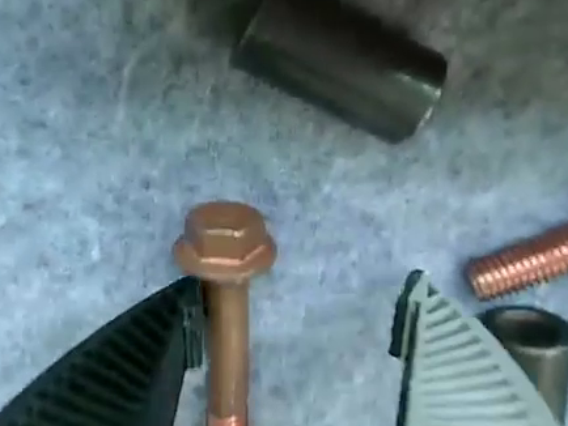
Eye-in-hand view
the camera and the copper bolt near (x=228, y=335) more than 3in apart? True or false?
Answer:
True
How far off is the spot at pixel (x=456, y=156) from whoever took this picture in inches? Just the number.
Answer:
4.7
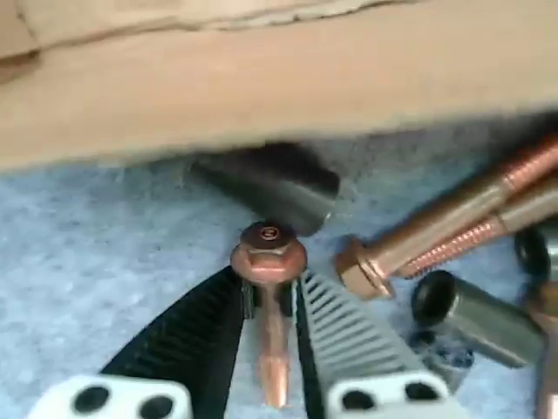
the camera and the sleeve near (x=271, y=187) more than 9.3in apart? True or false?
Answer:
False
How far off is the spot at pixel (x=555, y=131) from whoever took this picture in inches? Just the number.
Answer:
3.5
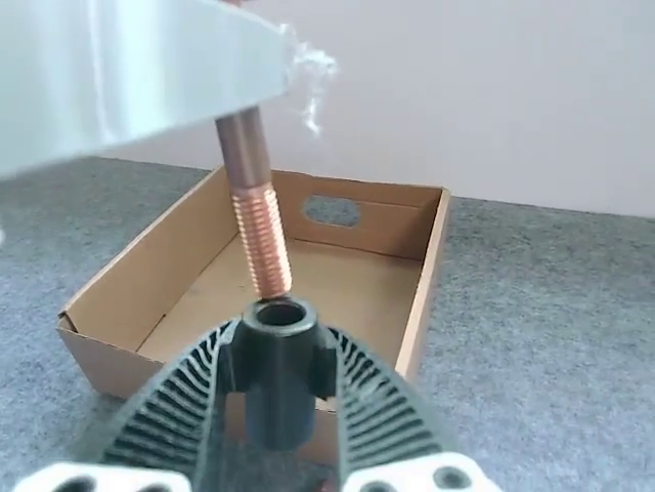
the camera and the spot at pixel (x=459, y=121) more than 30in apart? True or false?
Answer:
False
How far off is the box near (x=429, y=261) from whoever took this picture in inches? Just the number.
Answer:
10.2
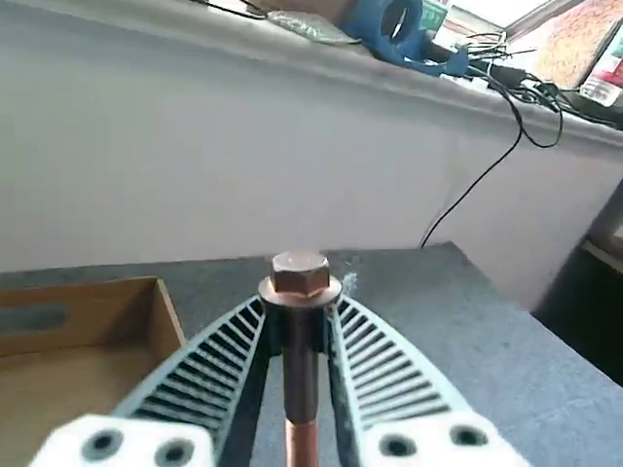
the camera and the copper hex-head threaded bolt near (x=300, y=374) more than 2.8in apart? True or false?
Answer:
True
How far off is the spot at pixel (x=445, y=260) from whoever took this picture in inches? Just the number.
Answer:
27.8
